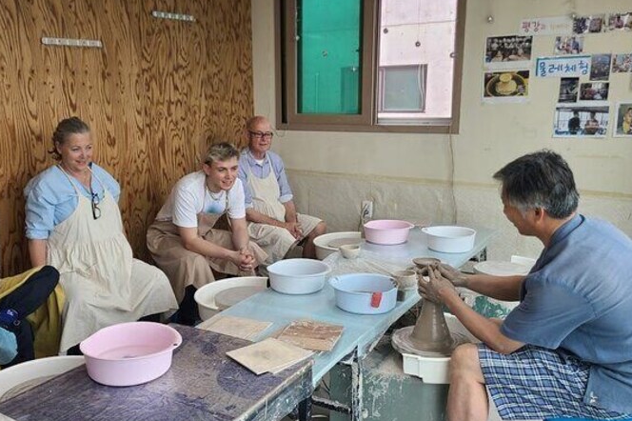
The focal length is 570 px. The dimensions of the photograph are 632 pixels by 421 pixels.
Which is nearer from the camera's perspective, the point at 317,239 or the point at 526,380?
the point at 526,380

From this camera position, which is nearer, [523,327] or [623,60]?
[523,327]

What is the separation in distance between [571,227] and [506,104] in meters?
2.00

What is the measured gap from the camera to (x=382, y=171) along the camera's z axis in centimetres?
409

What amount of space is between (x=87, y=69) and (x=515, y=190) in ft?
8.07

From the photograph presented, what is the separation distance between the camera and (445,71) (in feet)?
12.7

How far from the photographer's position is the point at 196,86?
394 centimetres

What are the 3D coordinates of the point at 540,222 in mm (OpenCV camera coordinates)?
(694, 38, 1815)

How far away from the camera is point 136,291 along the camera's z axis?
2837 mm

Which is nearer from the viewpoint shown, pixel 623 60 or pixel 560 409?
pixel 560 409

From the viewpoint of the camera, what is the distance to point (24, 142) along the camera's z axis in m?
2.90

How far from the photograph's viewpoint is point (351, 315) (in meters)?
1.97

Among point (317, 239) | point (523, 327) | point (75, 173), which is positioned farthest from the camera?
point (317, 239)

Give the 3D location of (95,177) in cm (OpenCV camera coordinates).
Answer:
(-111, -17, 286)

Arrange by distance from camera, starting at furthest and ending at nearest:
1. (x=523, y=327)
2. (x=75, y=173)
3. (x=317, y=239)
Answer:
(x=317, y=239) → (x=75, y=173) → (x=523, y=327)

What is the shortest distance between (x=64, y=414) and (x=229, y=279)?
1.31m

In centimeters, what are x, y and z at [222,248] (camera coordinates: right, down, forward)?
(-50, 20, 304)

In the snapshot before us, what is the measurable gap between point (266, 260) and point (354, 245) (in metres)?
0.74

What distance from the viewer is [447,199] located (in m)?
3.88

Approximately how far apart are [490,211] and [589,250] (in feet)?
6.84

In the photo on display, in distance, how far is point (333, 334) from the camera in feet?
5.74

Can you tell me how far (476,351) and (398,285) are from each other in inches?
15.5

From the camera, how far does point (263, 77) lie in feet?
14.6
